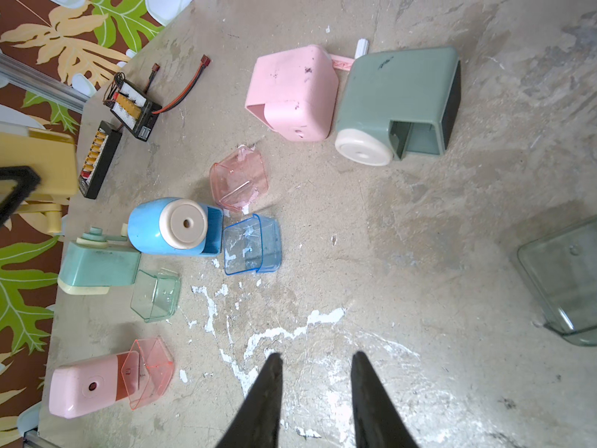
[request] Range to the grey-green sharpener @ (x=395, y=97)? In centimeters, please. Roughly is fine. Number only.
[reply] 17
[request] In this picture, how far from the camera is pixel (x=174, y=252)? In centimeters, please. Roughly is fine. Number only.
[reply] 28
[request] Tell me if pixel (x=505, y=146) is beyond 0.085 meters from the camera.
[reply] yes
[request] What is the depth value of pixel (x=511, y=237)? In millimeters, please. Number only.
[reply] 166
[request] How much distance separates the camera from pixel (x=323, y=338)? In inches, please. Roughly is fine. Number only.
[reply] 9
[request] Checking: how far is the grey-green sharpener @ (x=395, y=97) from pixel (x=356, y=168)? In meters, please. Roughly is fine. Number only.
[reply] 0.08
